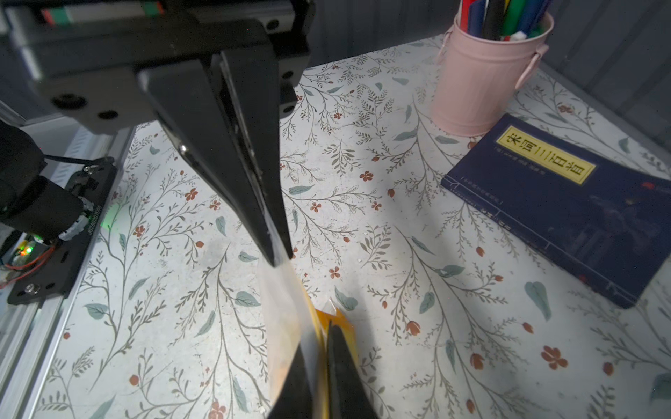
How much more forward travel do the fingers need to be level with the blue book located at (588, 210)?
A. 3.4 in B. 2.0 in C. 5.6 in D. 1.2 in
C
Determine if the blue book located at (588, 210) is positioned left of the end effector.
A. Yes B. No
B
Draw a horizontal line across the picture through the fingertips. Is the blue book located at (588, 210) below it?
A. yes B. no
B
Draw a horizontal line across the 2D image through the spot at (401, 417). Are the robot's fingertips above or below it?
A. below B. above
B
